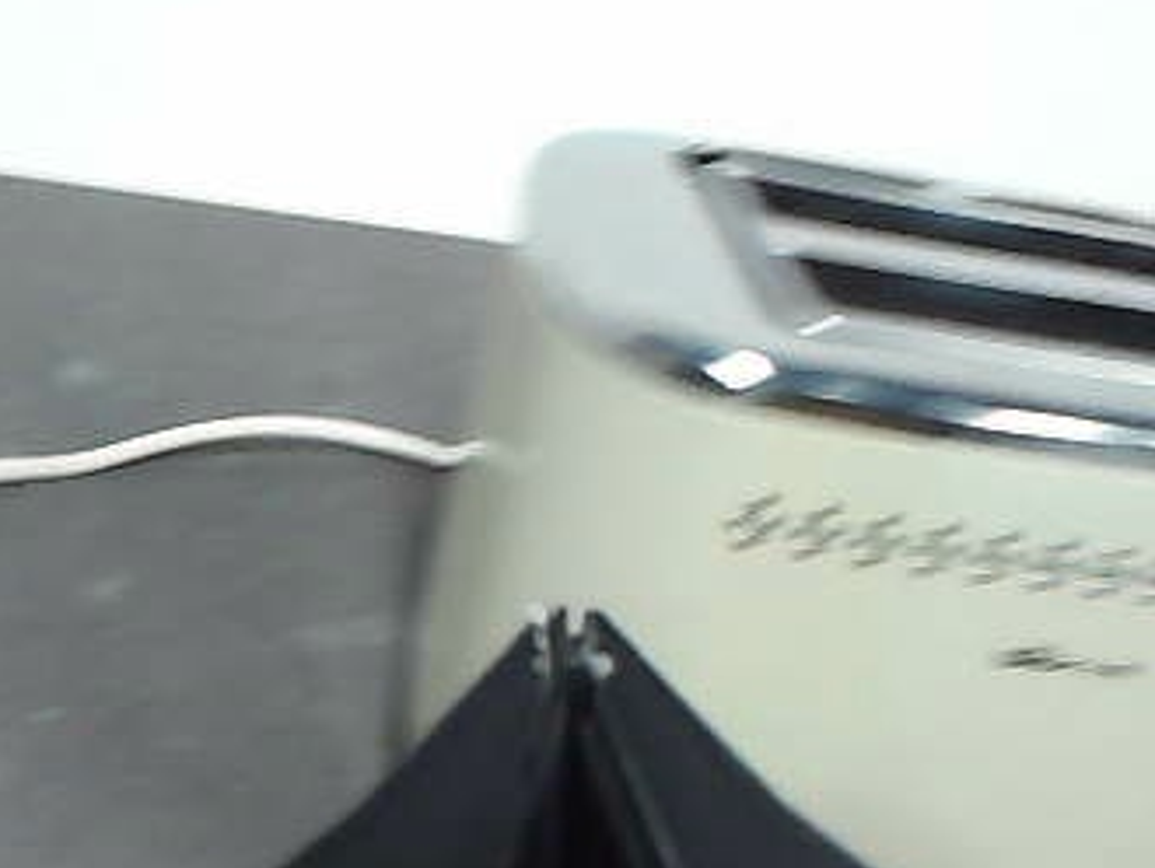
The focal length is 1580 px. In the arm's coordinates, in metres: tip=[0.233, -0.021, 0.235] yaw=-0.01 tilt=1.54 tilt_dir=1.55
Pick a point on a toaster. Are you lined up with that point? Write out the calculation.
Toaster: at (999, 589)
Spot straight below the gripper: below the picture
Error right in the picture ≈ 0.111 m
Error up in the picture ≈ 0.181 m
Picture right, in the arm's axes = (cos(yaw), sin(yaw)) = (cos(-0.01), sin(-0.01)) = (1.000, -0.010)
Picture up, in the arm's axes = (-sin(yaw), cos(yaw)) = (0.010, 1.000)
Move = error right * picture right + error up * picture up = 0.111 * (1.000, -0.010) + 0.181 * (0.010, 1.000) = (0.113, 0.180) m
Target = tip + move = (0.233, -0.021) + (0.113, 0.180) = (0.346, 0.159) m
Distance to move = sqrt(0.113^2 + 0.180^2) = 0.213 m
Lined up (within 0.02 m)? 0.213 >= 0.02, so no
